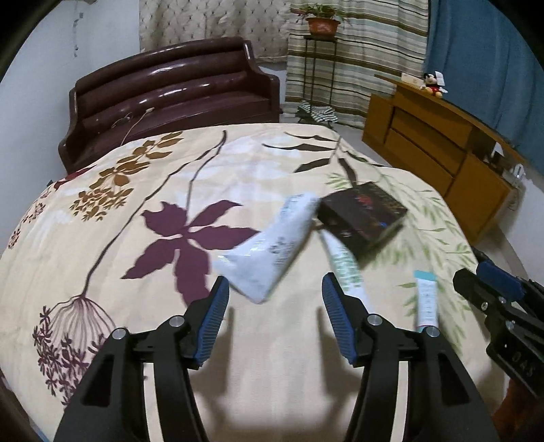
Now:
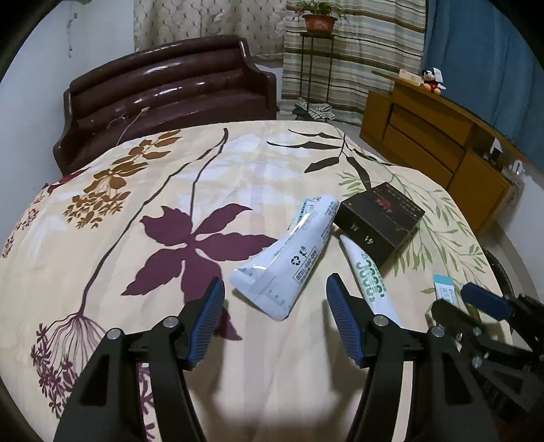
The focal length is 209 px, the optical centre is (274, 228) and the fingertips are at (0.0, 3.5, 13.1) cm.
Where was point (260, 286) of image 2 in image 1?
[242, 272]
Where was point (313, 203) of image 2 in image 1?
[296, 200]
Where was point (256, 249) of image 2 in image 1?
[241, 239]
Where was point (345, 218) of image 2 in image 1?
[325, 214]
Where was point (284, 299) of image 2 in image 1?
[263, 283]
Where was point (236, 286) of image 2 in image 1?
[221, 272]
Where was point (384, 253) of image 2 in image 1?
[361, 247]
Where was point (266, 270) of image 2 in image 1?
[248, 258]
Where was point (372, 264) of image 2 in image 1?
[350, 256]
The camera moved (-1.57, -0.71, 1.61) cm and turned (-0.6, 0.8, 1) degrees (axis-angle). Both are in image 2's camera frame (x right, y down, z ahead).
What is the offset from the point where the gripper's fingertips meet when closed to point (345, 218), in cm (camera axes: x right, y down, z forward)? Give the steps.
Same point in image 1: (325, 214)
Lens distortion: too large to triangulate
Estimated depth ≈ 15.7 cm
Right of the camera ≈ 5.6 cm
Down from the camera ≈ -0.8 cm
From the fingertips = (right, down, depth) - fingertips = (5.6, -0.8, 15.7) - (0.0, 3.5, 13.1) = (5.6, -4.3, 2.6) cm
Would closing now pinch that exact spot? no
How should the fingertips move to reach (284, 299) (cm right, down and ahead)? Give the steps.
Same point in image 1: (263, 283)
Lens distortion: small
Corrected for the turn = (263, 283) rotated by (0.6, -0.8, -1) degrees = (261, 281)
Disparity in x = 261 - 284 = -23 px
Pixels from centre = 261 - 274 = -13 px
Depth = (focal length * move right - pixels from centre * move ahead) / disparity = (209 * (-1.57) - (-13) * 1.61) / (-23) = (-328.13 - (-20.93)) / (-23) = -307.2 / (-23) = 13.4 cm
Right of the camera ≈ 0.6 cm
Down from the camera ≈ 4.7 cm
From the fingertips = (right, down, depth) - fingertips = (0.6, 4.7, 13.4) - (0.0, 3.5, 13.1) = (0.6, 1.2, 0.3) cm
Would closing now pinch that exact spot? maybe
